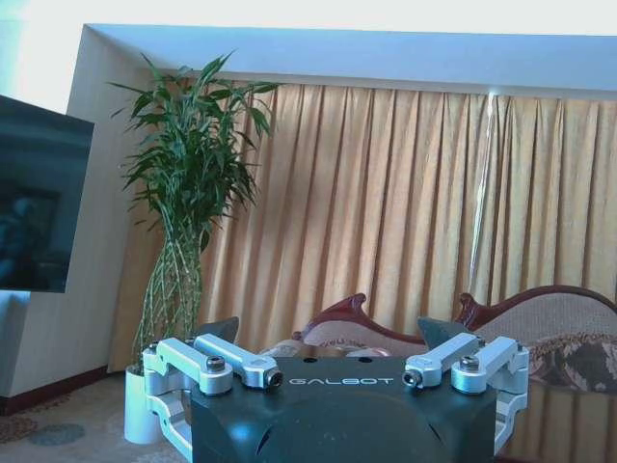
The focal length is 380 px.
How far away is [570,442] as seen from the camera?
92.38 inches

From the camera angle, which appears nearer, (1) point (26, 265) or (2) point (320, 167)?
(1) point (26, 265)

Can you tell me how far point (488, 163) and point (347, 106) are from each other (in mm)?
1056

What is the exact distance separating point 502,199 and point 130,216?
2669mm

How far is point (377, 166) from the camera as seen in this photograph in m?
2.671

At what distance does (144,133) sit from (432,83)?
2.047 meters

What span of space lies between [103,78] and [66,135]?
65.1cm

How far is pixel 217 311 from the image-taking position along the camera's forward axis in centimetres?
270.0

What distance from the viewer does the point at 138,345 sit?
6.330 ft

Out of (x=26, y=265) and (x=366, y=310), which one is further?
(x=366, y=310)

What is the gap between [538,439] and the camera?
237.7cm

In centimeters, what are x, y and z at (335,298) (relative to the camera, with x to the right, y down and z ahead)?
(17.1, 42.5, 259.9)

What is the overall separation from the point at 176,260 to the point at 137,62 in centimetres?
155.3

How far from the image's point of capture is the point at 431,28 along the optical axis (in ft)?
6.167

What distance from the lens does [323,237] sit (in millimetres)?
2692

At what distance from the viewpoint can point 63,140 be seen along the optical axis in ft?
6.530

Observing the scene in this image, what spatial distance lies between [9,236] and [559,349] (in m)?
2.634

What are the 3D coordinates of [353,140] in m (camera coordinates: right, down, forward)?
(0.311, -0.689, 2.720)

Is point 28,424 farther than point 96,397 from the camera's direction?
No

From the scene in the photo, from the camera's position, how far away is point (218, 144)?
81.98 inches

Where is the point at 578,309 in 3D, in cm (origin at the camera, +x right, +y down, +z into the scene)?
(134.1, 36.2, 187.4)
